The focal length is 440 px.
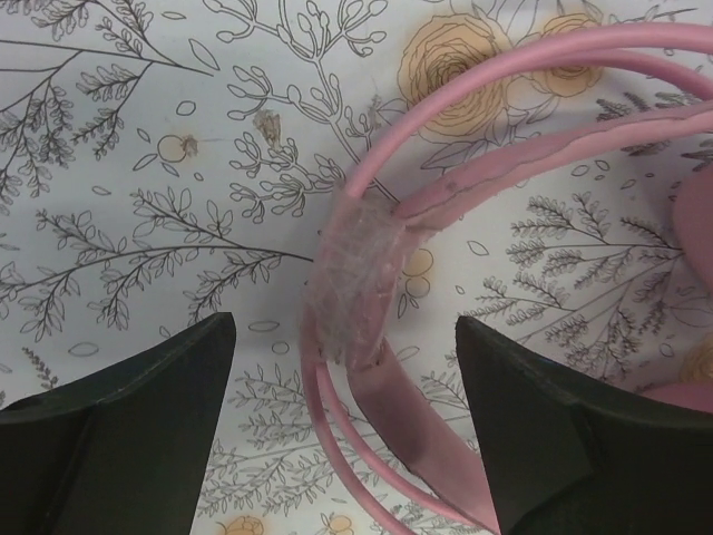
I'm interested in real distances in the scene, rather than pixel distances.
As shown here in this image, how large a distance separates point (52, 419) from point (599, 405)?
0.09 m

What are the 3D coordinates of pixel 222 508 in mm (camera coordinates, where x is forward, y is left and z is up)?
(193, 56, -106)

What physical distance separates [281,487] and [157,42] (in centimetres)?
17.9

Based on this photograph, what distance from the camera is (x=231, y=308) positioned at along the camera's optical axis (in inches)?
6.42

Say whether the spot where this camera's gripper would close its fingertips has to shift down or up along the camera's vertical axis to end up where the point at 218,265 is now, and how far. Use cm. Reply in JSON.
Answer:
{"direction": "up", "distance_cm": 2.0}

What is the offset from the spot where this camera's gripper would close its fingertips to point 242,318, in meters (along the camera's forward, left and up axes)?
(0.016, 0.038, 0.000)

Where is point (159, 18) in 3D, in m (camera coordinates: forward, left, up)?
(0.131, 0.057, 0.076)

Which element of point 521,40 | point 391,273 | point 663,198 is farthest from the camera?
point 663,198

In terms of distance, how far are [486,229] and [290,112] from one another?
0.08m

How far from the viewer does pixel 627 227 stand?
0.564 ft

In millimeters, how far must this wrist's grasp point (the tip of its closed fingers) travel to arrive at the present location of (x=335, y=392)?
45

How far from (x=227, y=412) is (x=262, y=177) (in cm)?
9.6

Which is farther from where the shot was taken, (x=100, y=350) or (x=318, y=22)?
(x=100, y=350)

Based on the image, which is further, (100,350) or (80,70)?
(100,350)

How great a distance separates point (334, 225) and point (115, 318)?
92 millimetres

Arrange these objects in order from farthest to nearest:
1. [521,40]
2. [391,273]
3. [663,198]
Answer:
1. [663,198]
2. [521,40]
3. [391,273]

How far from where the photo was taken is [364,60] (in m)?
0.14

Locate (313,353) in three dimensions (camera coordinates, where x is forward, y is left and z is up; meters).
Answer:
(0.170, 0.013, -0.032)

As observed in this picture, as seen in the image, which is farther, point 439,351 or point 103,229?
point 439,351

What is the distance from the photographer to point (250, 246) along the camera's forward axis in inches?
6.16

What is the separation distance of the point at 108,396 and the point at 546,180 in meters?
0.15

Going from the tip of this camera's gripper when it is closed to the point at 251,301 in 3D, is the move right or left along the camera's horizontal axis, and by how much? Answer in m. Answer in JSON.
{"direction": "left", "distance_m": 0.035}

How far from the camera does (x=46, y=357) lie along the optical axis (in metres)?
0.16

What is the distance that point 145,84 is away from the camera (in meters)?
0.14

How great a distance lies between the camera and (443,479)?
0.448 ft

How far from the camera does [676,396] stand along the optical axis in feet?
0.63

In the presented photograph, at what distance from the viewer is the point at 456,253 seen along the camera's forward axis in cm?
16.7
